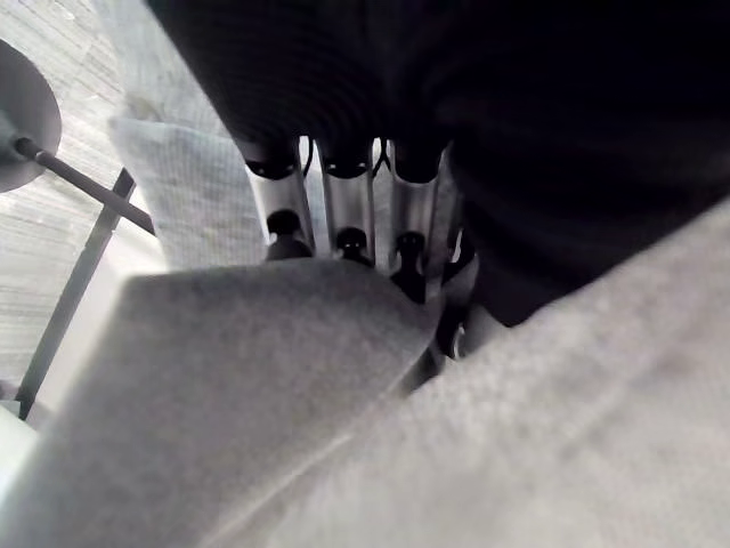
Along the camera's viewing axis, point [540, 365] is 7 cm out.
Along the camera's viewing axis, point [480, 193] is 7 cm out.
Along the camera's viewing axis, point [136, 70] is 14 cm out.
